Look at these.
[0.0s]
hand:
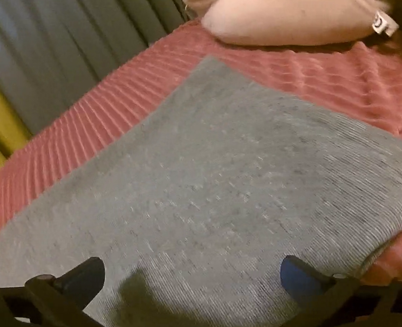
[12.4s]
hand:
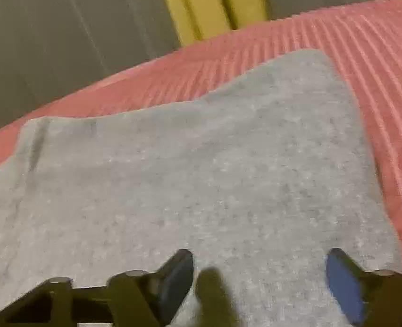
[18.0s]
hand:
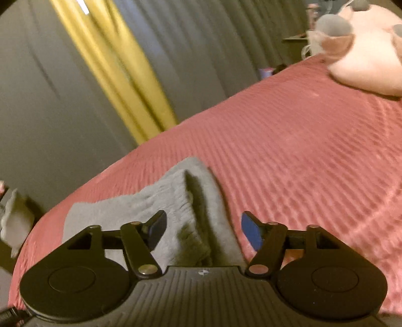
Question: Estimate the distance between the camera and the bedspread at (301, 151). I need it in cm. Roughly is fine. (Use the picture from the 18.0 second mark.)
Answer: roughly 26 centimetres

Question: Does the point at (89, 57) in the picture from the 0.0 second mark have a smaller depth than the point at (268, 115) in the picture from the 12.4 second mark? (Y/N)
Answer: N

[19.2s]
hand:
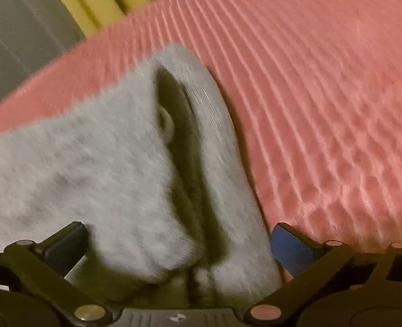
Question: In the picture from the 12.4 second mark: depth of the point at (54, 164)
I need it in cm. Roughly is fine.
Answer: roughly 32 centimetres

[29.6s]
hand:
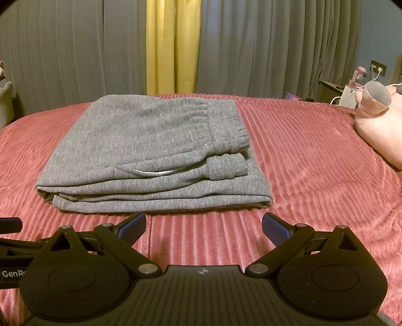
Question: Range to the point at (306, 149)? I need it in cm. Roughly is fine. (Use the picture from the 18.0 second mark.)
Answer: roughly 26 centimetres

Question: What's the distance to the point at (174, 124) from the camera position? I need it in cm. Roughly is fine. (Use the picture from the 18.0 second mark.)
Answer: roughly 123 centimetres

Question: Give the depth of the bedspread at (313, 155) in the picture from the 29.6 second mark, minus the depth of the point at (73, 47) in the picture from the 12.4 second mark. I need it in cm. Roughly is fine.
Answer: -94 centimetres

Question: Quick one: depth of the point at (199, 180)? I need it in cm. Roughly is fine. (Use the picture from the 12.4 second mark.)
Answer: roughly 24 centimetres

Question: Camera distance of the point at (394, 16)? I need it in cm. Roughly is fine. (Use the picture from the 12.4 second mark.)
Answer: roughly 36 centimetres

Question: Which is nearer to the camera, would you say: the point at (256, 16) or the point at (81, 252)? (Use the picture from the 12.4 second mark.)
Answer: the point at (81, 252)

